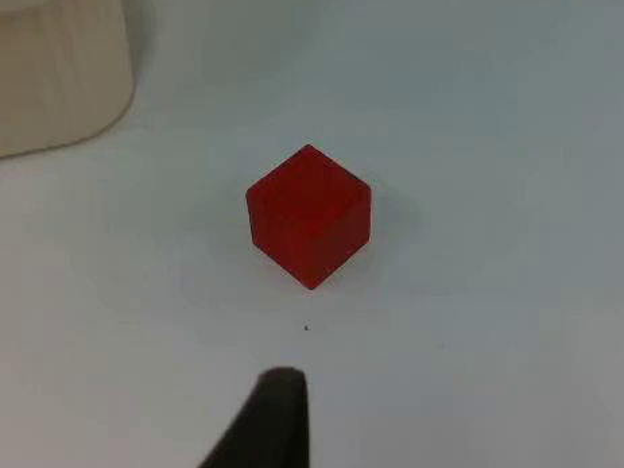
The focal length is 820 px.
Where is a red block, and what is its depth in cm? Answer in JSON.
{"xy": [310, 207], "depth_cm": 43.8}
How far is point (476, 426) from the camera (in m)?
0.409
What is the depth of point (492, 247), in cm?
48.2
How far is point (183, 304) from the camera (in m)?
0.455
